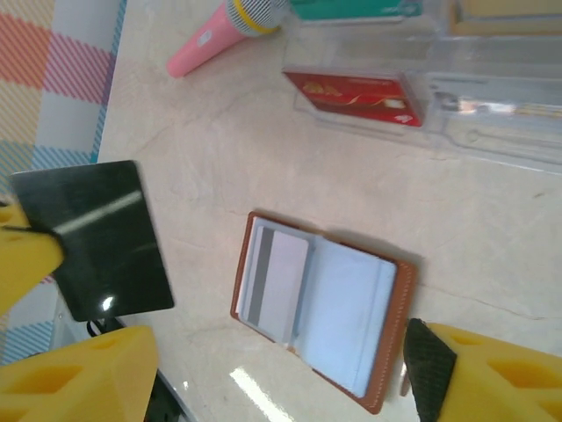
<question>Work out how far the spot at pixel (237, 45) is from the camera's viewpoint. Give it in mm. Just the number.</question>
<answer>343</answer>
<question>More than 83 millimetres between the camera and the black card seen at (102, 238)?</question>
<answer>Yep</answer>
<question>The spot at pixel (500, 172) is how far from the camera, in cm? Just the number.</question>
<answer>19.4</answer>
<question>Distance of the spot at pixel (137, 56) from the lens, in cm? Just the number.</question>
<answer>48.2</answer>
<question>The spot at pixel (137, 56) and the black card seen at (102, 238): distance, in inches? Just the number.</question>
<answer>16.2</answer>
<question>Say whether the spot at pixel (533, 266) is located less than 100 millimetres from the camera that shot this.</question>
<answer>Nope</answer>
